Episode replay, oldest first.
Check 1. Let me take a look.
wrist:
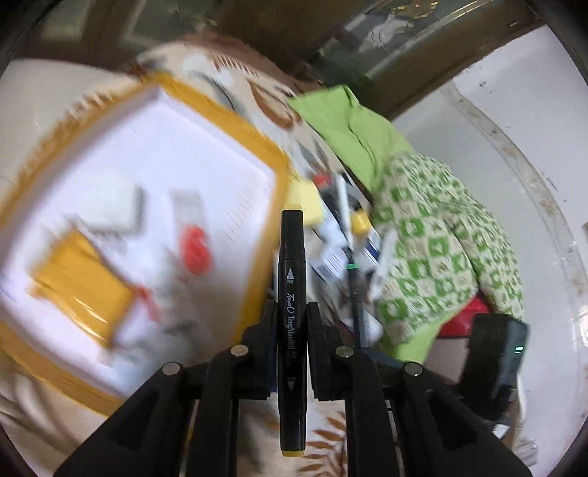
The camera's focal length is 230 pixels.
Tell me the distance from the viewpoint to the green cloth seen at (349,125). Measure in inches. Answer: 21.8 inches
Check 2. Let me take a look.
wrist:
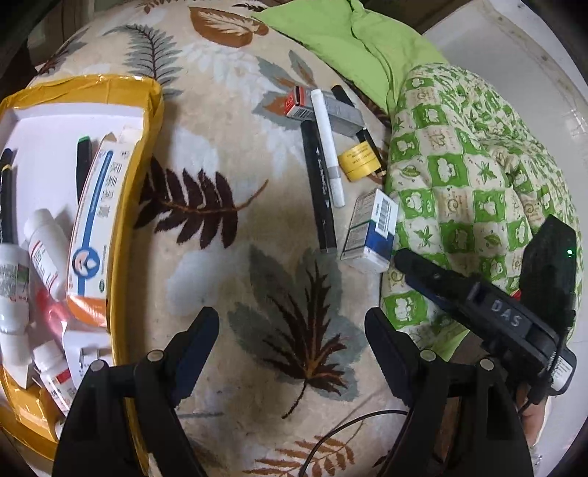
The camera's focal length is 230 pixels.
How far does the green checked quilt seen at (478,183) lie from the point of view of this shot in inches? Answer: 6.7 inches
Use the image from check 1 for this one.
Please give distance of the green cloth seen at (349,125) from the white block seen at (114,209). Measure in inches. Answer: 23.8 inches
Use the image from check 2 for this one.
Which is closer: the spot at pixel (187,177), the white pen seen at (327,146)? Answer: the spot at pixel (187,177)
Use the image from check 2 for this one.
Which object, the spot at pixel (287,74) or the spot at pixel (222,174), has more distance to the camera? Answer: the spot at pixel (287,74)
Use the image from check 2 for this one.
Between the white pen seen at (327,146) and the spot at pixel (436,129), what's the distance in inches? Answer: 5.3 inches
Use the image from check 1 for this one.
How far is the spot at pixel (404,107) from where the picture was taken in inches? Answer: 36.3 inches
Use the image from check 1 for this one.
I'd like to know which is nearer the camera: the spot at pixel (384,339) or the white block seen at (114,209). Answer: the white block seen at (114,209)
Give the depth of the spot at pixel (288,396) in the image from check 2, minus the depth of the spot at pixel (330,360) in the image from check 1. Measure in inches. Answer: 3.7 inches
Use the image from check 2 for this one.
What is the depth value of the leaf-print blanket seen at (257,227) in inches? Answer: 7.2 inches
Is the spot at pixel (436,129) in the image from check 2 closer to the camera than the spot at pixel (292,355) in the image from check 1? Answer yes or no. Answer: no
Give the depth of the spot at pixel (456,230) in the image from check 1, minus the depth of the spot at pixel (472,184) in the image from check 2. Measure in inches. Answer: 7.8 inches
